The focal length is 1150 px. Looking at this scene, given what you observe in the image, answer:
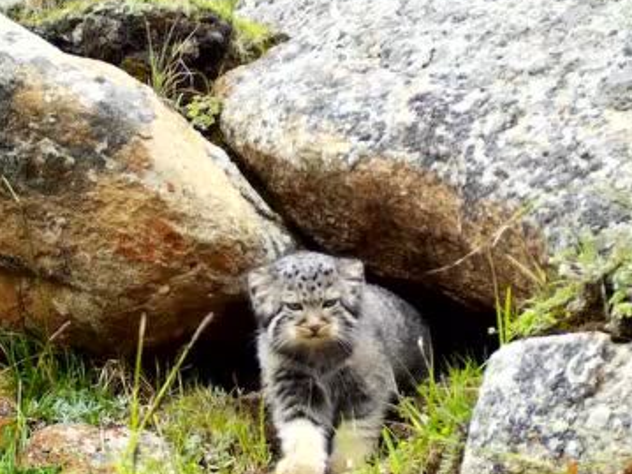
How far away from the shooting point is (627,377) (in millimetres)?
4601

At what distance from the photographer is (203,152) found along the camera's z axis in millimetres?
7104

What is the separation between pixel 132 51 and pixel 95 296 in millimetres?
2365

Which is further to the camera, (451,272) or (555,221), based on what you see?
(451,272)

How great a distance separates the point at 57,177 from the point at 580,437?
3412 mm

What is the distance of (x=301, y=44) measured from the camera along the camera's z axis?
800 centimetres

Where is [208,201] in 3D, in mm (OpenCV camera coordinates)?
(-622, -204, 6694)

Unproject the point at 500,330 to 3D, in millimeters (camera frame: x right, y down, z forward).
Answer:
(869, 439, 5415)

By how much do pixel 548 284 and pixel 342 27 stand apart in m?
3.06

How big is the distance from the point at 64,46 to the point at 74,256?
7.54 ft

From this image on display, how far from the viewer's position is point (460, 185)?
6288 millimetres

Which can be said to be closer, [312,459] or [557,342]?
[557,342]

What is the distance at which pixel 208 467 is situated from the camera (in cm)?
613

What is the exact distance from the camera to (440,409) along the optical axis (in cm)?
559

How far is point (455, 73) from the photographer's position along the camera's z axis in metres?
6.81

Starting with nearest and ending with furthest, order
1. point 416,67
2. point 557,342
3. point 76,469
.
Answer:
point 557,342, point 76,469, point 416,67

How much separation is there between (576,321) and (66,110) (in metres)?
3.16

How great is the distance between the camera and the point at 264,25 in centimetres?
873

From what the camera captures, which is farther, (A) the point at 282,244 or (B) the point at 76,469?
(A) the point at 282,244

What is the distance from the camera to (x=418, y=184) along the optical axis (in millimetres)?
6555

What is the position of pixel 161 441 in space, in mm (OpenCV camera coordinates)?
(-828, 1092, 6155)

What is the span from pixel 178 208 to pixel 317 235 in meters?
1.21

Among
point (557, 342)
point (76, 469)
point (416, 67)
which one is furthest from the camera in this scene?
point (416, 67)
